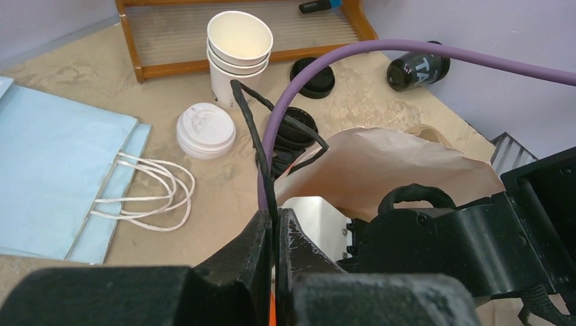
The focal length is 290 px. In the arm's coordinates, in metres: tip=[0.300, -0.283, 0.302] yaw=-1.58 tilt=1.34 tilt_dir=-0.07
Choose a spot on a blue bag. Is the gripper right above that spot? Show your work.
Blue bag: pixel (54, 156)
Going straight down, the gripper lands at: (233, 282)
Offset right in the image ≈ -0.248 m
Offset up in the image ≈ 0.145 m
Image right, in the arm's axes = (cos(yaw), sin(yaw)) = (cos(-1.58), sin(-1.58)) = (-0.009, -1.000)
Image up, in the arm's axes = (-sin(yaw), cos(yaw)) = (1.000, -0.009)
Move = offset right × image right + offset up × image up = -0.248 × (-0.009, -1.000) + 0.145 × (1.000, -0.009) = (0.147, 0.247) m
New position = tip + move = (0.300, -0.283) + (0.147, 0.247) = (0.447, -0.036) m
Distance to move = √(0.147² + 0.247²) = 0.287 m
Lined up (within 0.02 m)? 0.287 ≥ 0.02, so no
